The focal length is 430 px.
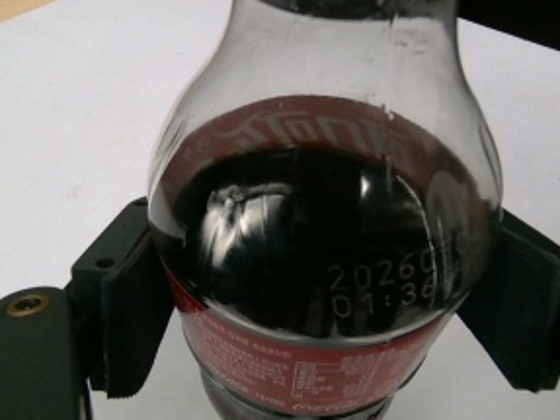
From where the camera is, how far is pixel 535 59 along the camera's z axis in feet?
1.252

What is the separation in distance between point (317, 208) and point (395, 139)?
17 mm

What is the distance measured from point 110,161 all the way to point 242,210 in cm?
23.5

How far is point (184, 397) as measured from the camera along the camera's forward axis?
0.614ft

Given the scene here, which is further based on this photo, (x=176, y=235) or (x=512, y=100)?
(x=512, y=100)

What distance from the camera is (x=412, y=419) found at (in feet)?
0.611

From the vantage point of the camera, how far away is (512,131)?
315mm

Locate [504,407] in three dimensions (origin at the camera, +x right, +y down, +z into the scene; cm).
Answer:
(10.3, 9.0, 19.1)

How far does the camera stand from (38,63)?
343 millimetres

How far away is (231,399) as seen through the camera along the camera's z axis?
3.69 inches

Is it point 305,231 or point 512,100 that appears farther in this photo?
point 512,100

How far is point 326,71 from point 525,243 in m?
0.053

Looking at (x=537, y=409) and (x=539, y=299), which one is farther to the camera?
(x=537, y=409)

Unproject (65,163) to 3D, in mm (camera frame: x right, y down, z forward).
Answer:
(-139, -30, 274)

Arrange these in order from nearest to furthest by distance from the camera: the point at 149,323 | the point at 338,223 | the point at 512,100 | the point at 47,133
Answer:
the point at 338,223, the point at 149,323, the point at 47,133, the point at 512,100

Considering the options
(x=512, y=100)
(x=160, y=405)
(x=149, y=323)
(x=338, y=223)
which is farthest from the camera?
(x=512, y=100)

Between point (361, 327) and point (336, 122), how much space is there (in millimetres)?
34

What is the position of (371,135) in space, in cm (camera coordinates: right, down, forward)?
(1.5, -1.2, 6.8)

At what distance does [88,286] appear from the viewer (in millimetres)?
76

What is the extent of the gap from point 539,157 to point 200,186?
0.301 m

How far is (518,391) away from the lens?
0.643 feet

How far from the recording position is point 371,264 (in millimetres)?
68

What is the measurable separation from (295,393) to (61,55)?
0.366 m
